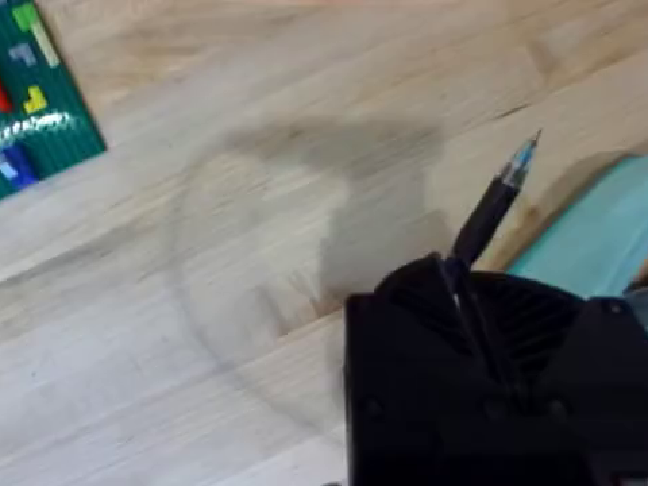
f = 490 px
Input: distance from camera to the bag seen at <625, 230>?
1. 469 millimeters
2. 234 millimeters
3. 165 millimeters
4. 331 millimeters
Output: 4
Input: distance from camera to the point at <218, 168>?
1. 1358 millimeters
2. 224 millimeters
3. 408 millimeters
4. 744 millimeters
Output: 3
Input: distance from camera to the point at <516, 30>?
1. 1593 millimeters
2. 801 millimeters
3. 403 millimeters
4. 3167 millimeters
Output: 3
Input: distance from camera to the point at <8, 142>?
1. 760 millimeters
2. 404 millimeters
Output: 2
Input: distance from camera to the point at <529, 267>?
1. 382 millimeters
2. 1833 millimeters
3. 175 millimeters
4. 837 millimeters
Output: 1
